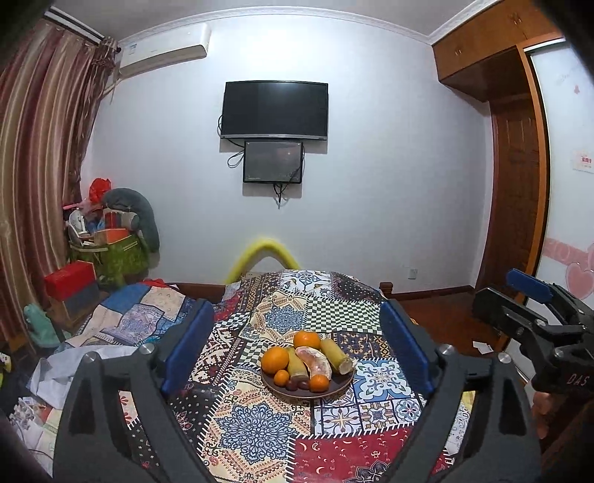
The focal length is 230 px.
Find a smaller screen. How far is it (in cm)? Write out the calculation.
Position in the image: (273, 162)
Opposite edges: (243, 160), (301, 162)
Apparent size = sqrt((301 - 243)**2 + (162 - 160)**2) = 58 px
Actual size ~ 38.6 cm
Distance = focal length * actual size / apparent size = 230 * 38.6 / 58 = 153.1 cm
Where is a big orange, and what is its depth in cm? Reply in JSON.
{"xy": [274, 359], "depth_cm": 40.9}
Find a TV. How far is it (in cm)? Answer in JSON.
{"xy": [274, 110], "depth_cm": 135.6}
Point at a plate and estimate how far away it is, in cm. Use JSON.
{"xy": [332, 389], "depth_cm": 36.5}
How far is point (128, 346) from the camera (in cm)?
55.5
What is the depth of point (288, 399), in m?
0.36
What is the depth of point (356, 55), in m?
1.33
